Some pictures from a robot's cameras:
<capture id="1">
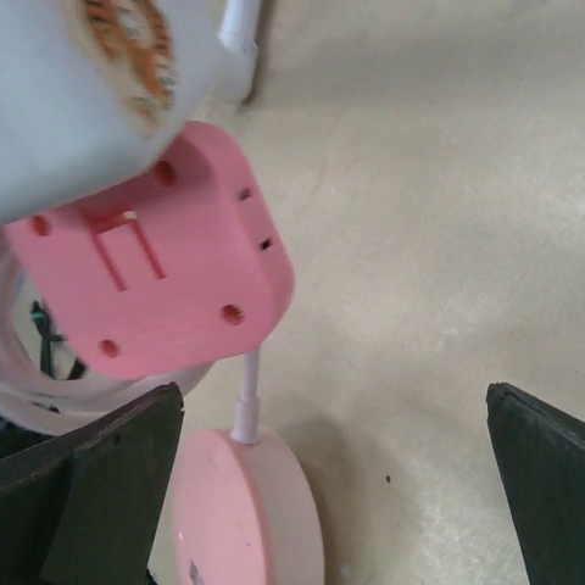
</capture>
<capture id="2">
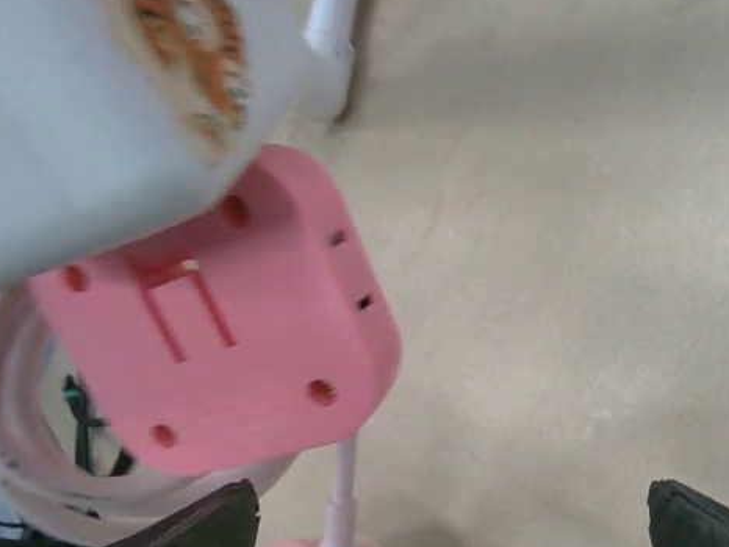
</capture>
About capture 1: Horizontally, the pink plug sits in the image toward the left.
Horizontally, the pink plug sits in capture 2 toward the left.
